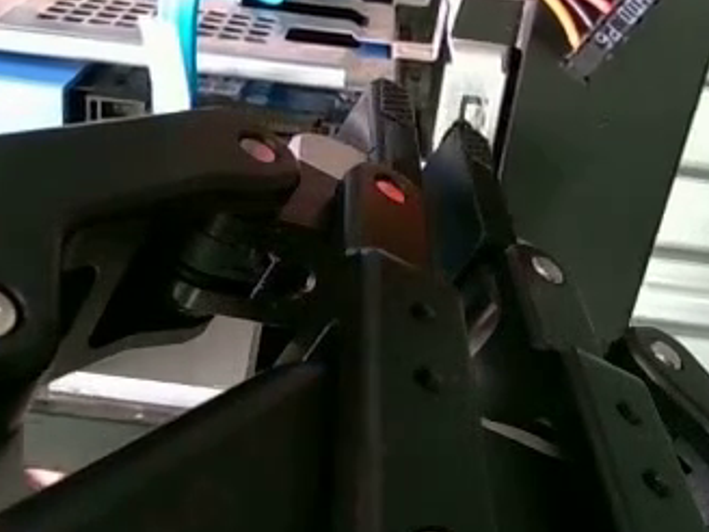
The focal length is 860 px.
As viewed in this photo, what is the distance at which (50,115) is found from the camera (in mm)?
187

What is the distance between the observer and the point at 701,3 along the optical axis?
152 millimetres

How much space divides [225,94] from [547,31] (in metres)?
0.073

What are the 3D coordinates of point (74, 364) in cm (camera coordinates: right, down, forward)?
(-3.2, 1.1, 9.8)

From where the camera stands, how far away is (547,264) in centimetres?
13.0

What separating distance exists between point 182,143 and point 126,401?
4.77 inches

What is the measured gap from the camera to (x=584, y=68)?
5.66 inches

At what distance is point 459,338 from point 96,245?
40 millimetres

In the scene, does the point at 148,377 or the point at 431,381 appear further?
the point at 148,377

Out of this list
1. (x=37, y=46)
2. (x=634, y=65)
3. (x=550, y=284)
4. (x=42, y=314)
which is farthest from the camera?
(x=37, y=46)

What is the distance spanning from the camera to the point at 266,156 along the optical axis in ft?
0.378

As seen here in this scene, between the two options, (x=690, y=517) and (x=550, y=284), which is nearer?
(x=690, y=517)

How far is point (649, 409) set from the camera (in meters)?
0.099

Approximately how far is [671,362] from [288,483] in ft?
0.223

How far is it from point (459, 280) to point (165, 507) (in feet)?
0.238

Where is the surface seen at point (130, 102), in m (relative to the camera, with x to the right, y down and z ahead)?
(-0.050, -0.036, 0.188)

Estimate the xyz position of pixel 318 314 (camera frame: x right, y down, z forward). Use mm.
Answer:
(-4, 6, 103)

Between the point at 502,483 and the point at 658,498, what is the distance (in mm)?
15

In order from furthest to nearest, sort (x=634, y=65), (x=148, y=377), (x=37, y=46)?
1. (x=148, y=377)
2. (x=37, y=46)
3. (x=634, y=65)

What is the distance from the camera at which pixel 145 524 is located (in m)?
0.066

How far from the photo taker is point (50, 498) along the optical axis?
0.066 m

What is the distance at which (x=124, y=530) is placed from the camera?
0.065 metres
